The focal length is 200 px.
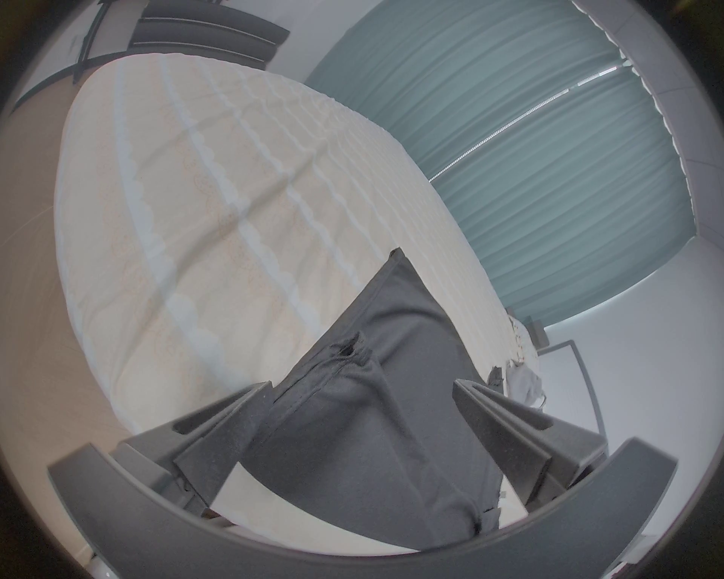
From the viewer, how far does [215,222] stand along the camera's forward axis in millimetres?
124

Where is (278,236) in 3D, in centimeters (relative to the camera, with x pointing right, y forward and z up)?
(-7.6, 16.8, 4.9)

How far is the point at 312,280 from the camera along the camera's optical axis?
17.7cm

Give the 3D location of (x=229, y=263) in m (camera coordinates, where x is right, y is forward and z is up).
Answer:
(-0.097, 0.127, 0.019)

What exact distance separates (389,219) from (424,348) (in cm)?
23.9

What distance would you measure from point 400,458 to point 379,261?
0.780 ft

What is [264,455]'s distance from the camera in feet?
0.294

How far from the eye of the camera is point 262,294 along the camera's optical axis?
0.138 meters

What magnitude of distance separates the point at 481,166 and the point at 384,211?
144.2cm

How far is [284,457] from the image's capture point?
0.096 meters

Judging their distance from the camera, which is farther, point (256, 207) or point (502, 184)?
point (502, 184)

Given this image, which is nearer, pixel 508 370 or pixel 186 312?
pixel 186 312

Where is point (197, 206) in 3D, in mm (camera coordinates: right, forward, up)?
(-129, 118, 66)

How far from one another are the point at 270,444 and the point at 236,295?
0.101m

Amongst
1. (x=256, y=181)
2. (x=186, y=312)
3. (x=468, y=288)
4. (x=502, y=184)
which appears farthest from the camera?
(x=502, y=184)

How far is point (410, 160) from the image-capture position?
3.291ft

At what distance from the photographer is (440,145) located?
1.248m

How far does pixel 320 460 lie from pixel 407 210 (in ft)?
1.604

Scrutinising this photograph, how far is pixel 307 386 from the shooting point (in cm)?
12.8

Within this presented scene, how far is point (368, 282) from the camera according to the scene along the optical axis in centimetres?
23.1

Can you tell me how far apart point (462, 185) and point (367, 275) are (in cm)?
156.6

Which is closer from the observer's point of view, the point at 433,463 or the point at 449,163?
the point at 433,463

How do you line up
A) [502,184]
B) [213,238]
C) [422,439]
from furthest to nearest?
[502,184]
[422,439]
[213,238]
